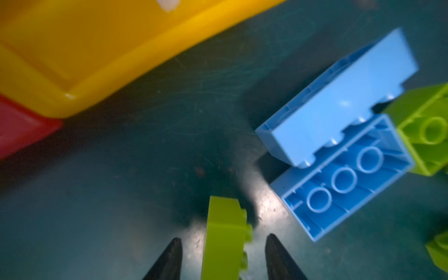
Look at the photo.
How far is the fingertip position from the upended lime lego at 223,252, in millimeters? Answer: 19 millimeters.
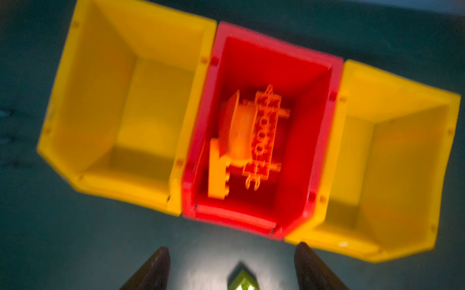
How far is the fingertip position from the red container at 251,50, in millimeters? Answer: 152 millimeters.
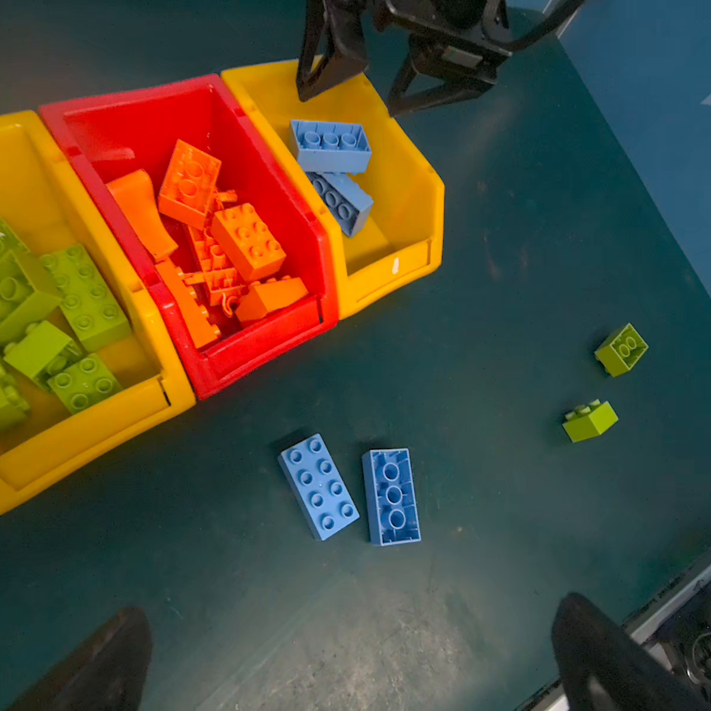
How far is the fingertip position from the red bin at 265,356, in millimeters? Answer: 202 millimeters.
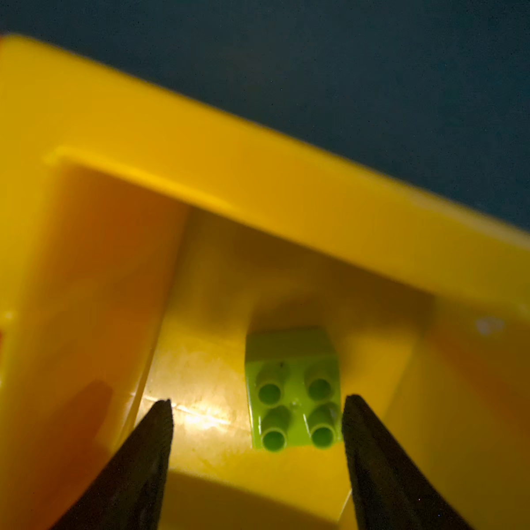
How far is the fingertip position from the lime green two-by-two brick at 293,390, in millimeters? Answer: 18 millimeters.
